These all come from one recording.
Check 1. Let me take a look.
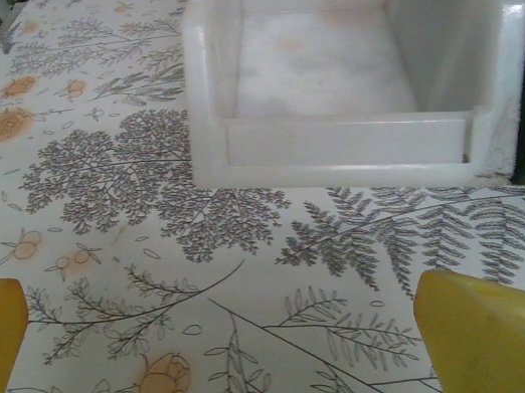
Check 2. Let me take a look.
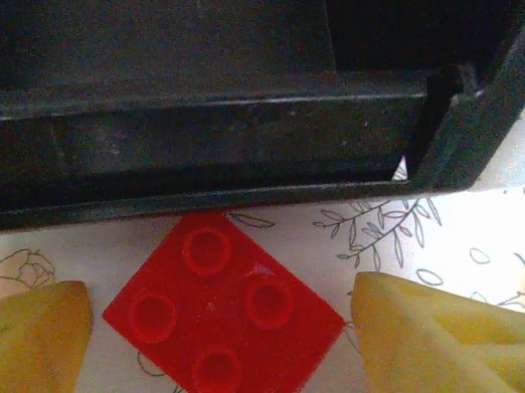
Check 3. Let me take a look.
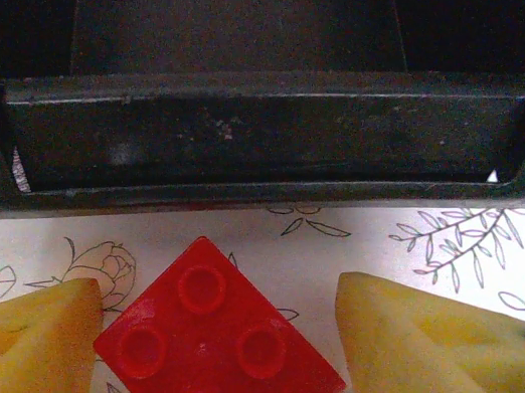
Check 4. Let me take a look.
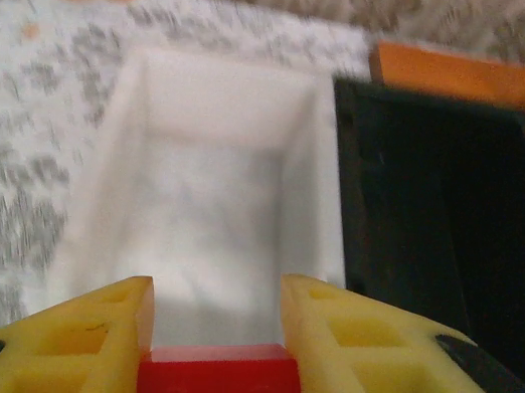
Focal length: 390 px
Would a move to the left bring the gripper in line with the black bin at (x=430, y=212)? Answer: no
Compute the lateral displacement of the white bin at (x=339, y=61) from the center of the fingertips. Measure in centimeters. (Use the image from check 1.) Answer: Around 7.6 cm to the right.
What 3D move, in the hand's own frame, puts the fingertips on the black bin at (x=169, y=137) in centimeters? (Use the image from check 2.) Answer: Go 0.8 cm to the left, 4.8 cm up and 1.4 cm back.
